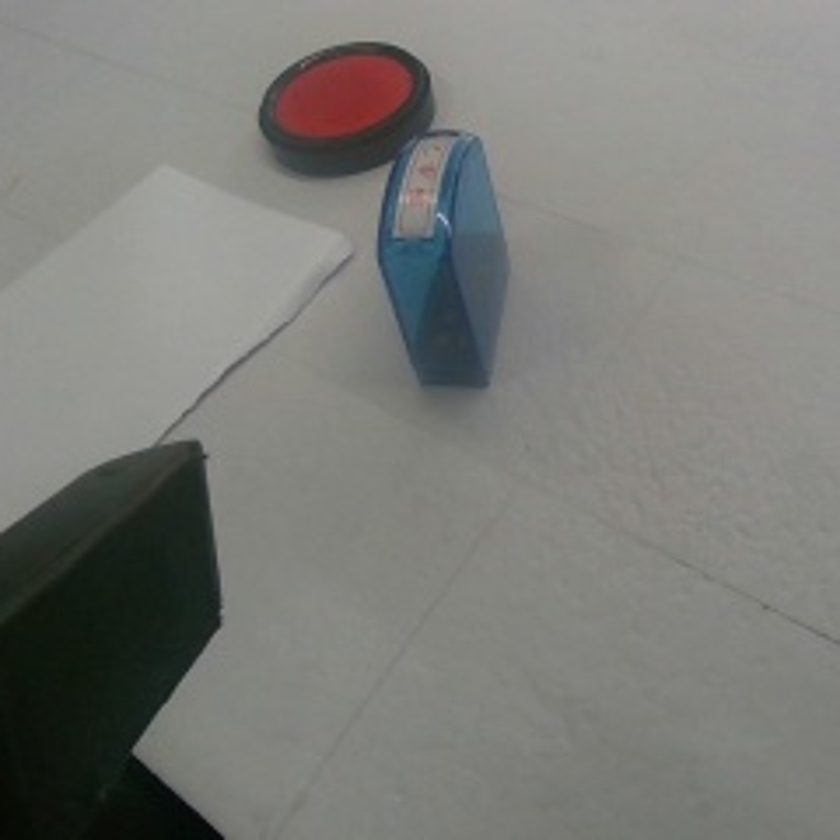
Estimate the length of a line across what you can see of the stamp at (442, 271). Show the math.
Actual size: about 7.1 cm
Edge pixels: (442, 131), (442, 386)
Size in the image = 386 - 131 = 255 px
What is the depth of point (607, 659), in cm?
17.9
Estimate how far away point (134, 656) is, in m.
0.072
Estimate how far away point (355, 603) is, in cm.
19.5
